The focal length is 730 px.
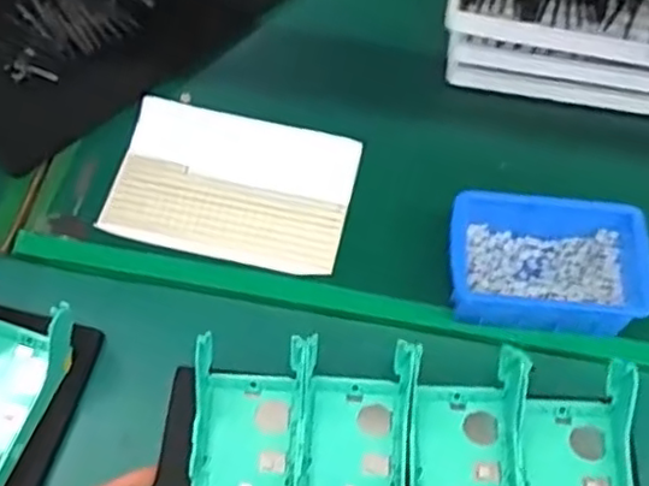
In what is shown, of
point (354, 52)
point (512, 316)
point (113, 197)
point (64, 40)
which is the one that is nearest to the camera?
point (512, 316)

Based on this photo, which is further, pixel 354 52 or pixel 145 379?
pixel 354 52

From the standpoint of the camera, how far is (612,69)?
669mm

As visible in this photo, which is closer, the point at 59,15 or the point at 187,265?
the point at 187,265

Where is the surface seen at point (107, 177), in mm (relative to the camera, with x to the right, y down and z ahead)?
(-186, -54, 637)

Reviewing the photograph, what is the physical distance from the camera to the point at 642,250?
0.568m

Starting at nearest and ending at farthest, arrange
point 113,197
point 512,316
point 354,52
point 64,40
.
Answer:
point 512,316 → point 113,197 → point 64,40 → point 354,52

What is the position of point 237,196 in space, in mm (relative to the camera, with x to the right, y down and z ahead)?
(-75, -38, 641)

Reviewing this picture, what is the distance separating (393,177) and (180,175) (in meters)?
0.186

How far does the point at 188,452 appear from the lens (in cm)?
49.8

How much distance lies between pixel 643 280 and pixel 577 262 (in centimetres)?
5.3

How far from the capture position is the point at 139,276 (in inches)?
23.30

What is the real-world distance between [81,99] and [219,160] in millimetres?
134

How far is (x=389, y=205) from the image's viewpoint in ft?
2.072

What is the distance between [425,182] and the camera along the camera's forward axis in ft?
2.133

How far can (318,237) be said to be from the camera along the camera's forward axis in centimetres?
60.9

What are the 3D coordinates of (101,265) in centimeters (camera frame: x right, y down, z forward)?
(-18.2, 2.0, 59.5)

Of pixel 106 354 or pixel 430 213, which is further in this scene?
pixel 430 213

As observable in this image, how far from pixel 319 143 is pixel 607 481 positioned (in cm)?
41.0

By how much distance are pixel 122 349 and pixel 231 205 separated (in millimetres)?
154

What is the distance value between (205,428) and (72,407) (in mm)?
112

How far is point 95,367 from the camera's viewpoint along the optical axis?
1.853ft

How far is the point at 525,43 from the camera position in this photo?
0.678 m
